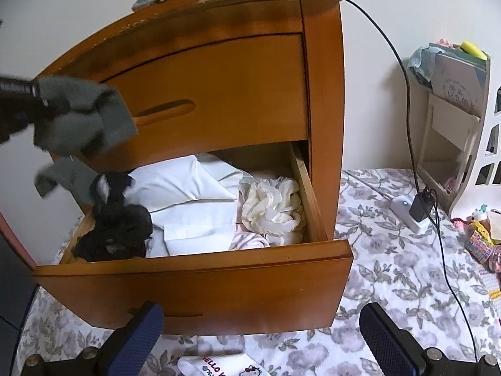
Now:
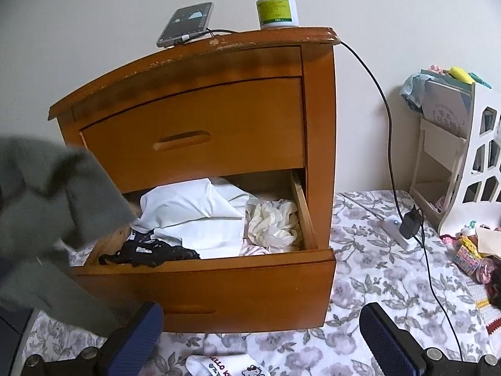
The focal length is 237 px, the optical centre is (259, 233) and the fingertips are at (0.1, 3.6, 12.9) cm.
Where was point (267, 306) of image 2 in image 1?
[272, 308]
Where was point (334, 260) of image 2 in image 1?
[349, 256]
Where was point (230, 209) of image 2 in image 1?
[220, 190]
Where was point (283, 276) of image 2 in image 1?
[291, 276]
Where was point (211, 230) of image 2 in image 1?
[199, 214]
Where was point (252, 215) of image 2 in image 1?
[247, 196]
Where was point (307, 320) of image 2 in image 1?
[315, 322]
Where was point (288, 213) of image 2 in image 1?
[289, 193]
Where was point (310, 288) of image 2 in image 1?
[320, 288]
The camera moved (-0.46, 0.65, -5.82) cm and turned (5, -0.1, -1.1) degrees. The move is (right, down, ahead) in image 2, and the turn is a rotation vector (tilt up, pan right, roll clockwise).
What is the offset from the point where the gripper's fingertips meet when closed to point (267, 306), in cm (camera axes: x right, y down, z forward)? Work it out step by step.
Match in image 1: (272, 308)
Lens distortion: small
Corrected for the turn = (272, 308) rotated by (-5, 0.1, 1.1) degrees = (271, 332)
Shift in y = 332 - 306 = 26 px
Pixels from centre = 332 - 233 = 99 px
Depth = (focal length * move down - pixels from centre * move ahead) / shift = (237 * 0.65 - 99 * (-5.82)) / 26 = (154.05 - (-576.18)) / 26 = 730.23 / 26 = 28.1 cm
Right of the camera ≈ 1.1 cm
Down from the camera ≈ 9.0 cm
Offset = (right, down, depth) - fingertips = (1.1, 9.0, 28.1) - (0.1, 3.6, 12.9) = (1.0, 5.4, 15.2) cm
Between the fingers? no
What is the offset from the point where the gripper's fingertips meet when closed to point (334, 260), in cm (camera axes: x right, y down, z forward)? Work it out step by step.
Match in image 1: (349, 256)
Lens distortion: small
Corrected for the turn = (349, 256) rotated by (-5, 0.1, 1.1) degrees = (350, 279)
Shift in y = 279 - 260 = 19 px
Pixels from centre = 279 - 233 = 46 px
Depth = (focal length * move down - pixels from centre * move ahead) / shift = (237 * 0.65 - 46 * (-5.82)) / 19 = (154.05 - (-267.72)) / 19 = 421.77 / 19 = 22.2 cm
Right of the camera ≈ 7.3 cm
Down from the camera ≈ 2.7 cm
Offset = (right, down, depth) - fingertips = (7.3, 2.7, 22.2) - (0.1, 3.6, 12.9) = (7.2, -0.9, 9.3) cm
Between the fingers? no
